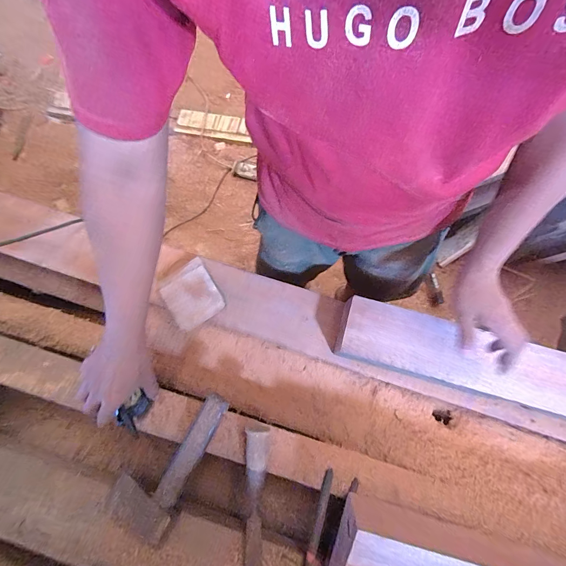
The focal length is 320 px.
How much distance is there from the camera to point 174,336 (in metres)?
0.686

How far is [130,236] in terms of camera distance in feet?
1.185

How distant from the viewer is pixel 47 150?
5.739 feet

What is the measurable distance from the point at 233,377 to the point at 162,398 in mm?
151

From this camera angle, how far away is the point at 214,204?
61.95 inches

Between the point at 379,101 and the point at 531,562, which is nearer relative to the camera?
the point at 379,101

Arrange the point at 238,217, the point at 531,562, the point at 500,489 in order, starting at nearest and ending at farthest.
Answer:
the point at 531,562 → the point at 500,489 → the point at 238,217

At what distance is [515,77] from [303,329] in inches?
20.95

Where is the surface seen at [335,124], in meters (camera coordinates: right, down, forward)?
(0.038, -0.114, 0.232)

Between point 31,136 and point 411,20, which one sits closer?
point 411,20

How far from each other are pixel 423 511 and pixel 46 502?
0.620 m

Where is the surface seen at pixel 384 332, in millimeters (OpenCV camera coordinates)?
(184, 90, 585)

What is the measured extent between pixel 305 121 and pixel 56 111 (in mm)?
2231

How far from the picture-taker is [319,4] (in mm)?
160

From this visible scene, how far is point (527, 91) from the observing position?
0.189 m

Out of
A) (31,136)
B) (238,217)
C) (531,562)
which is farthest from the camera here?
(31,136)

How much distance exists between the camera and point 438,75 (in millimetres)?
183

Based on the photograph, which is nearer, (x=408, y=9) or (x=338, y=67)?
(x=408, y=9)

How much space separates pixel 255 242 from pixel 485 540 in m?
1.257

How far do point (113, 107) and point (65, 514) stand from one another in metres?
0.634

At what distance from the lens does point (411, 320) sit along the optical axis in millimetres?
585

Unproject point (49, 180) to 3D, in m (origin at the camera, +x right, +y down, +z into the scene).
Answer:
(-1.201, -0.527, 1.665)

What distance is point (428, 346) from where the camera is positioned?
0.571 meters
